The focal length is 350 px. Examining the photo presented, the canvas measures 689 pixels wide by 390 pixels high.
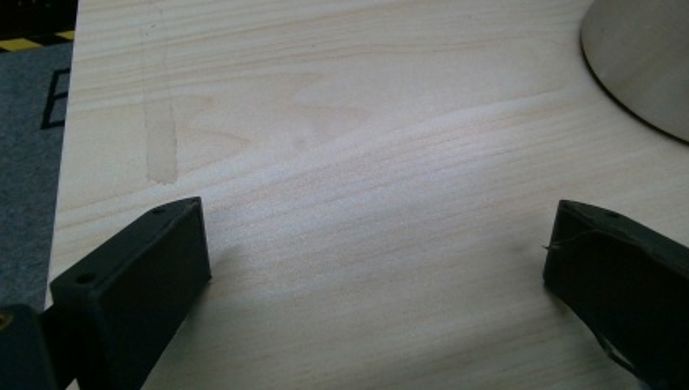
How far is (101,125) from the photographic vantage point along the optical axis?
0.386 feet

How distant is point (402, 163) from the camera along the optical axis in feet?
0.362

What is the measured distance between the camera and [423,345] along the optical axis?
8.6 cm

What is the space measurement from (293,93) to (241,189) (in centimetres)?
4.0

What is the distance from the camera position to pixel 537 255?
9.6 centimetres

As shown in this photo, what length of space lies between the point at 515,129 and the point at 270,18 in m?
0.103

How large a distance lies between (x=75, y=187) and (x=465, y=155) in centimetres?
12.1

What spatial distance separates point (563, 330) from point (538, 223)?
0.029 metres

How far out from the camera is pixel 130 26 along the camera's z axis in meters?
0.140

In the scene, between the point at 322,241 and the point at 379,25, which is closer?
the point at 322,241

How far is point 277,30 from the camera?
139mm

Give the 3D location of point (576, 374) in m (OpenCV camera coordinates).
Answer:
(0.055, 0.043, 0.083)

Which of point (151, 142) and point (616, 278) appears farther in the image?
point (151, 142)

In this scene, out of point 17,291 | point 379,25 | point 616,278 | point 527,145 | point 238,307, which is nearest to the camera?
point 616,278

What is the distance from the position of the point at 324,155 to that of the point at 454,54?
0.216ft

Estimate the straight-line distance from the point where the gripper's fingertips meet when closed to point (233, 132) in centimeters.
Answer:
5.4

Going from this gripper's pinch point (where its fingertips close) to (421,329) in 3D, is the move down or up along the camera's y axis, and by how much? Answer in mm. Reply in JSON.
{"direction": "down", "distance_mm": 26}

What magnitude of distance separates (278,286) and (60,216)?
6.8 centimetres

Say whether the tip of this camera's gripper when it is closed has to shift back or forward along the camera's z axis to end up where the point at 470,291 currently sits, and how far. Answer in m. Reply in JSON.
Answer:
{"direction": "back", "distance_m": 0.021}

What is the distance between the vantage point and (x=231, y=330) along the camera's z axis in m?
0.088

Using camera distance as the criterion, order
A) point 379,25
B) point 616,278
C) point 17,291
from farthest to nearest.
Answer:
point 17,291 > point 379,25 > point 616,278

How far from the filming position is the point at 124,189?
10.6 centimetres

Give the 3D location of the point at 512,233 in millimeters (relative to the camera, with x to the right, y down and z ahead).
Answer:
(47, 11, 100)

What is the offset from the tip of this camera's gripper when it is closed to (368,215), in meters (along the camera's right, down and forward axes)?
(-0.003, -0.002, -0.011)

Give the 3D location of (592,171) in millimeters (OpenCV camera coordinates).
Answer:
(77, -7, 109)

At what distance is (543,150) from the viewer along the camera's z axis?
0.112 m

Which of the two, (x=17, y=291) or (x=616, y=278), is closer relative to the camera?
(x=616, y=278)
